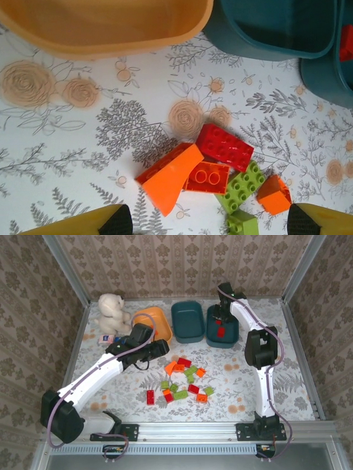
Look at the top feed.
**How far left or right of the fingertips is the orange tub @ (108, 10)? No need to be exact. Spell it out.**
Left ninety-four millimetres

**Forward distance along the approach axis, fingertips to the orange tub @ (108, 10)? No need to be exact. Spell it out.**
One hundred eighty-eight millimetres

